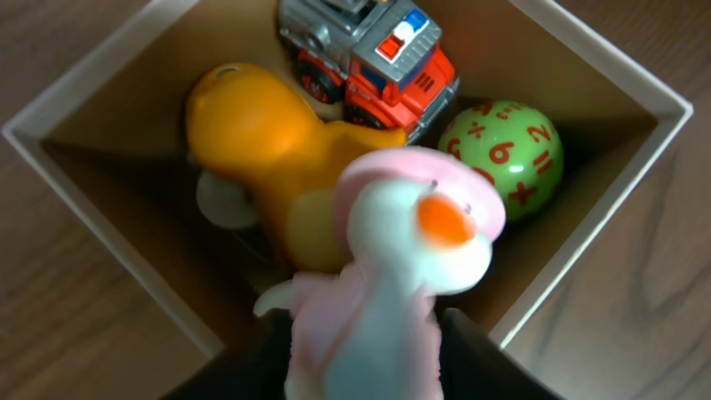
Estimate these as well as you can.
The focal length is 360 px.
Say the depth of pixel (x=430, y=367). Answer in inches.
=> 3.6 in
Say the depth of pixel (x=506, y=65). Answer in inches.
=> 7.3 in
Say the depth of pixel (x=133, y=281). Answer in inches.
=> 9.0 in
Say the depth of pixel (x=647, y=229). Answer in inches.
=> 9.1 in
Say the depth of pixel (x=166, y=119). Answer in inches.
=> 7.6 in
Say the depth of pixel (x=181, y=48). Answer in inches.
=> 6.7 in
Give the 3D distance separating pixel (x=430, y=367) and pixel (x=248, y=69). Answer in inches.
=> 6.1 in
